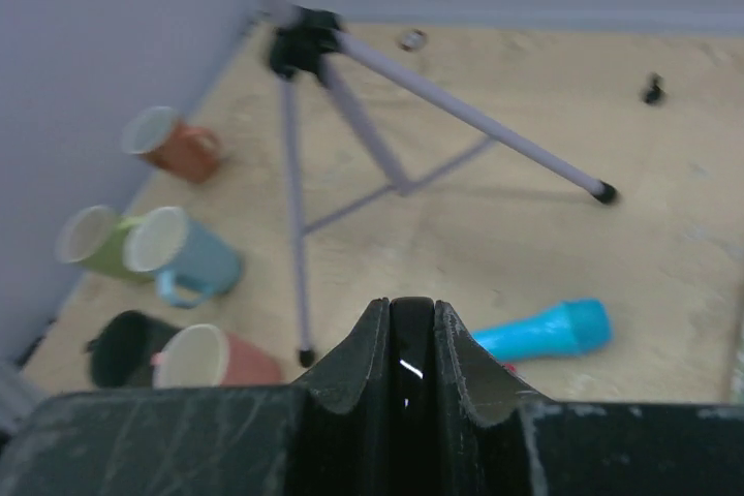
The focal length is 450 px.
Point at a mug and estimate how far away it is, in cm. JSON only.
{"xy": [167, 229], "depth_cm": 53.7}
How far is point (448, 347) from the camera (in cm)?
9.9
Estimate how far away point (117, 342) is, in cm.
51.9
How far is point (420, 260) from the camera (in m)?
0.505
